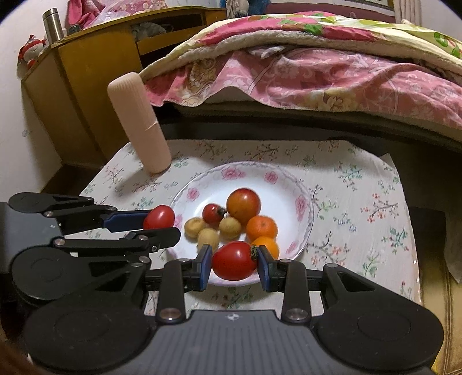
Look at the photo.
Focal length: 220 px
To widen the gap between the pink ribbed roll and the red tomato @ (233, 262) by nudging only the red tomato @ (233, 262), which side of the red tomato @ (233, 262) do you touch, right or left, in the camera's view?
left
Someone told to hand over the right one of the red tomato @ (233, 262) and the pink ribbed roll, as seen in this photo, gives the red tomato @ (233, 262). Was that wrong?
no
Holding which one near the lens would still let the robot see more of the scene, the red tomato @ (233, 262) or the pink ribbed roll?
the red tomato
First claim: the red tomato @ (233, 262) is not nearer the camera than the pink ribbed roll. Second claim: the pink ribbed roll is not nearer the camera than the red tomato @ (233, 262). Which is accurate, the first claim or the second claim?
the second claim
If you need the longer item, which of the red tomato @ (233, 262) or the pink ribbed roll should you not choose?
the red tomato
